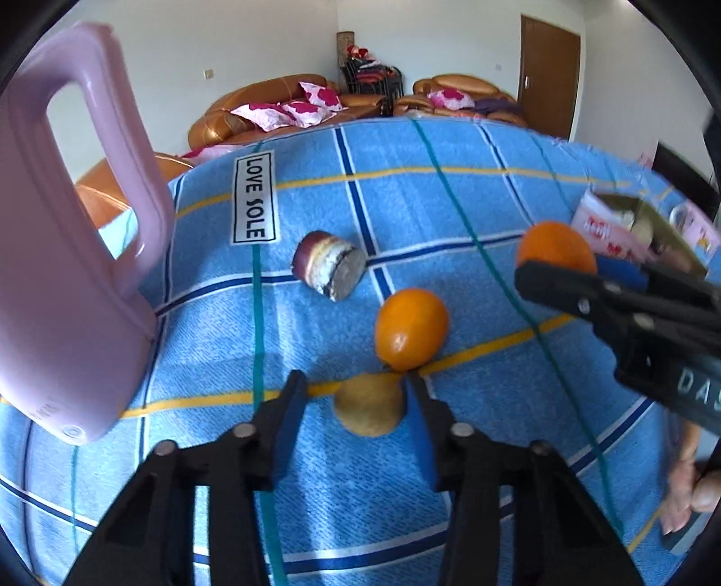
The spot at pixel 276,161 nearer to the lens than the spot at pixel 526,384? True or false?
false
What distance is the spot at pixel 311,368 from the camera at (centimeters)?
~13.2 cm
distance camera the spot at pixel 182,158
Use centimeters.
~67.9 cm
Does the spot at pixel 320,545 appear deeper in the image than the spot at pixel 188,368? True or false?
false
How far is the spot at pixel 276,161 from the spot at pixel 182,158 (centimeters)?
~77.7 cm
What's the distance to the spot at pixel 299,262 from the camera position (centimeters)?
~14.9 cm
